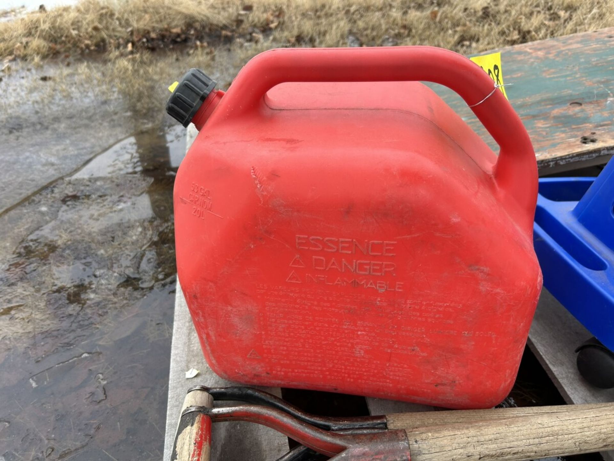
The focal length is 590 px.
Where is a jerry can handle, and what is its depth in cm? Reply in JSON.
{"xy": [404, 68], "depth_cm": 53.1}
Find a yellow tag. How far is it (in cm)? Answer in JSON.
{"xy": [491, 68], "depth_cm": 73.5}
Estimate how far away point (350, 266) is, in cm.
55.3
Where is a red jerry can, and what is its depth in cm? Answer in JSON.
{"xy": [357, 225], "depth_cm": 53.2}
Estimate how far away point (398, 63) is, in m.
0.530
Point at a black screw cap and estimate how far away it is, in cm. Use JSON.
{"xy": [189, 96], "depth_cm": 58.6}
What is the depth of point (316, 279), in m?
0.568
